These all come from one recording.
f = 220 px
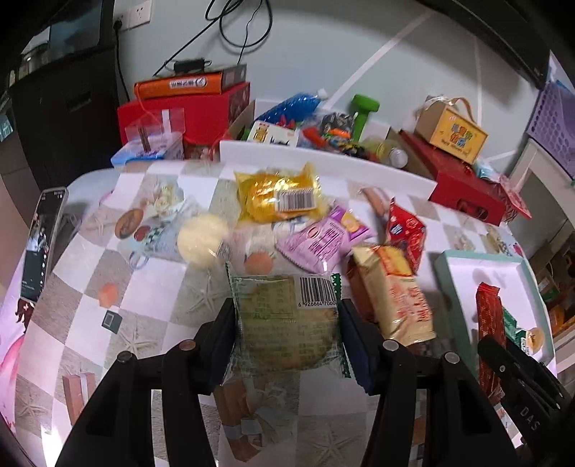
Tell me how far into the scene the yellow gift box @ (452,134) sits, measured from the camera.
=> 42.6 cm
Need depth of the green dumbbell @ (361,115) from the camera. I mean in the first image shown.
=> 49.0 cm
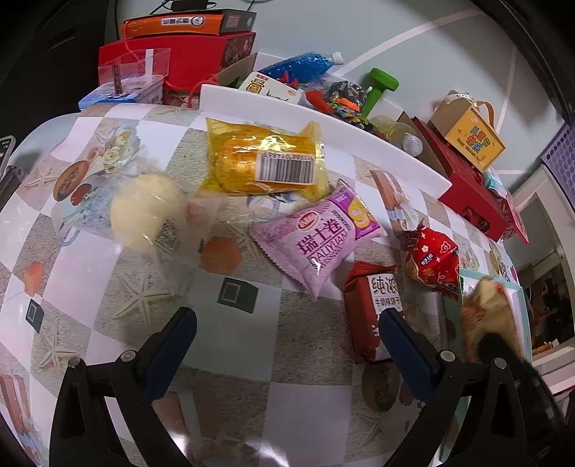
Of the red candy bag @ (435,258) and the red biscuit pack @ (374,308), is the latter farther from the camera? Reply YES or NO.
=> NO
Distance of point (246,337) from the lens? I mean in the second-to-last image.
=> 9.5 cm
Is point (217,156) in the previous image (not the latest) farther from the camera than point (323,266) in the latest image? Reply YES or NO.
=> YES
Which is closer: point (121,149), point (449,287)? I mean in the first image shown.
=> point (449,287)
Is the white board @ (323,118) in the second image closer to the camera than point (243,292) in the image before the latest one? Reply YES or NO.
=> NO
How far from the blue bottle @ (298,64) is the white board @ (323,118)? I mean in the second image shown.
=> 24.4 cm
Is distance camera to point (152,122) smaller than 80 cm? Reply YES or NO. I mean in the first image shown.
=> YES
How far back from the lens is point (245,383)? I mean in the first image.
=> 15.4 cm
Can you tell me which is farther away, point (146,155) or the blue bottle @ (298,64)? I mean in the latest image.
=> the blue bottle @ (298,64)
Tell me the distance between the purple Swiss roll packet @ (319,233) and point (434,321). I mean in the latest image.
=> 16.4 cm
